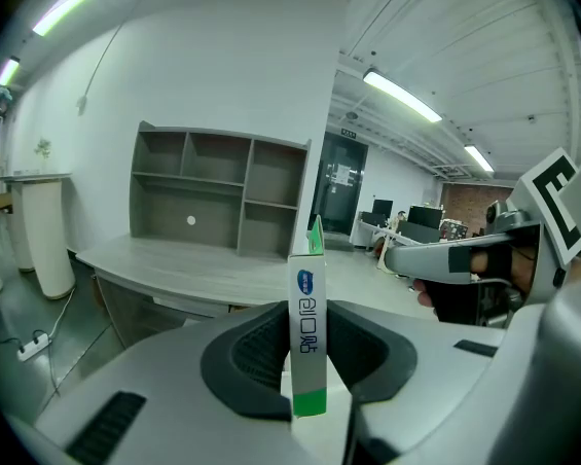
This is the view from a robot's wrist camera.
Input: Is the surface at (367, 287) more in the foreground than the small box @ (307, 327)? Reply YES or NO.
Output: NO
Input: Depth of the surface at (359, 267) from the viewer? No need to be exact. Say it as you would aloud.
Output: two hundred seventy centimetres
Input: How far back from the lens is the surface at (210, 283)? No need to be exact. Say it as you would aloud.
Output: forty-nine centimetres
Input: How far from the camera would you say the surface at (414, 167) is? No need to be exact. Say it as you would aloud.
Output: three hundred fifty-eight centimetres
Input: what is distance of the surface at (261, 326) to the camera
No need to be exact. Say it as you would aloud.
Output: eight centimetres
